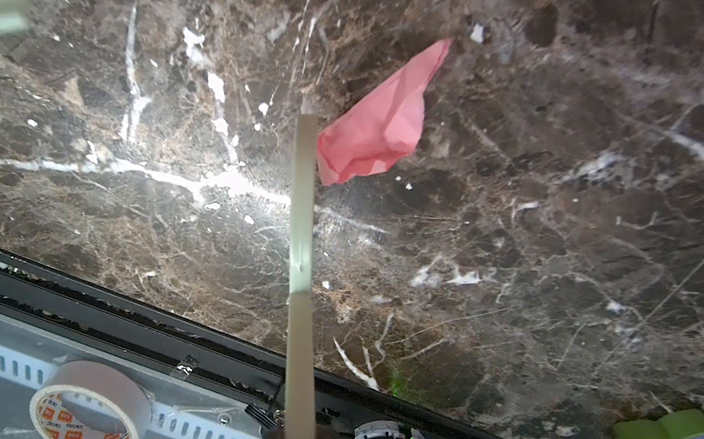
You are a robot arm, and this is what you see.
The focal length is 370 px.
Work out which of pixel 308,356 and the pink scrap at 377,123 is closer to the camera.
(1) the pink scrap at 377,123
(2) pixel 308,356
(2) pixel 308,356

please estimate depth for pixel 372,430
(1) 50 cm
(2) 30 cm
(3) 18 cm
(2) 30 cm

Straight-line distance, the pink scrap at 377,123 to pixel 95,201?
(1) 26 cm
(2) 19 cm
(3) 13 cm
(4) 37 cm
(2) 19 cm

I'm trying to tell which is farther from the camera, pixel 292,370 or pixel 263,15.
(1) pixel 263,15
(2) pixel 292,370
(1) pixel 263,15

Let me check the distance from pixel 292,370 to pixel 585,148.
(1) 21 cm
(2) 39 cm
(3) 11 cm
(1) 21 cm

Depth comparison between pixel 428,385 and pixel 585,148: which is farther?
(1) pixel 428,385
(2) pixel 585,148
(1) pixel 428,385

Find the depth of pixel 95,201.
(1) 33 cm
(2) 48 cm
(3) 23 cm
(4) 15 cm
(3) 23 cm

